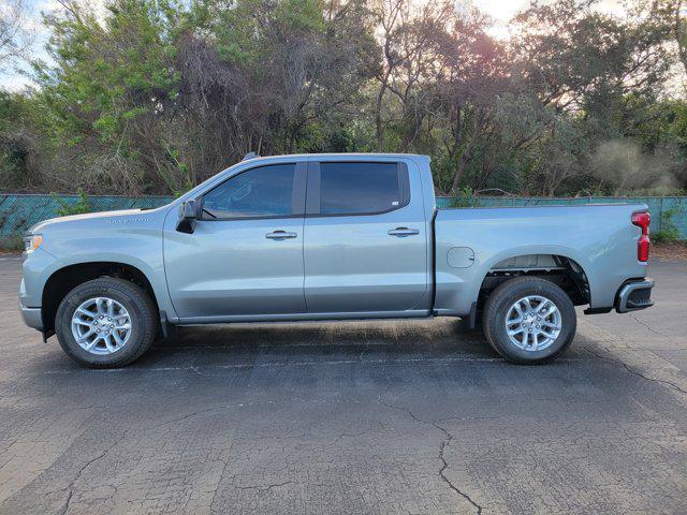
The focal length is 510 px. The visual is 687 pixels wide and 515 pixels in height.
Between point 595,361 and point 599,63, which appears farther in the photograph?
point 599,63

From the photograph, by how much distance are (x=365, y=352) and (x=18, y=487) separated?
322 centimetres

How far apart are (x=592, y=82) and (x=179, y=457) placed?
20.1 m

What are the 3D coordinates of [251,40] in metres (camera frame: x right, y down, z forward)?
(-2.75, -6.50, 15.39)

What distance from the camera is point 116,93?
46.1 feet

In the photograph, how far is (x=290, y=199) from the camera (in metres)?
5.00

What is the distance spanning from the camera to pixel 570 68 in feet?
59.4

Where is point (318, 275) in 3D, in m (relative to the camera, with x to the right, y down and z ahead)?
(-0.24, 0.17, 4.91)

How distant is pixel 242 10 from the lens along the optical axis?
15336mm

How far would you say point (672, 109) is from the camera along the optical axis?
2120 centimetres

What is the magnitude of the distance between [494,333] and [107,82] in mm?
13406

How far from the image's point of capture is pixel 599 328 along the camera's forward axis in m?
6.37

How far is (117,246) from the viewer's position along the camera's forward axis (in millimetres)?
4828

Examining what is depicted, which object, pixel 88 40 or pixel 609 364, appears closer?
pixel 609 364

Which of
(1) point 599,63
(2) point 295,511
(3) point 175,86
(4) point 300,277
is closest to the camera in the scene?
(2) point 295,511

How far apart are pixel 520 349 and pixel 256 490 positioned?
3.02 metres

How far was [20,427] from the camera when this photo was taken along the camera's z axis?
3760mm

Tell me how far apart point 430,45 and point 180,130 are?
30.8 ft

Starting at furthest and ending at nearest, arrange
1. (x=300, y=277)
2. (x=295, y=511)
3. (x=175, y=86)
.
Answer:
1. (x=175, y=86)
2. (x=300, y=277)
3. (x=295, y=511)

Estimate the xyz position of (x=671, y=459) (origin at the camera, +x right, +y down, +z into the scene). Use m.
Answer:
(2.05, 1.27, 3.22)

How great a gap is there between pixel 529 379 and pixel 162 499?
10.6 feet

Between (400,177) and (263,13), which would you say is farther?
(263,13)

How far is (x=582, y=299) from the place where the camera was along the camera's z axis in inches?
212
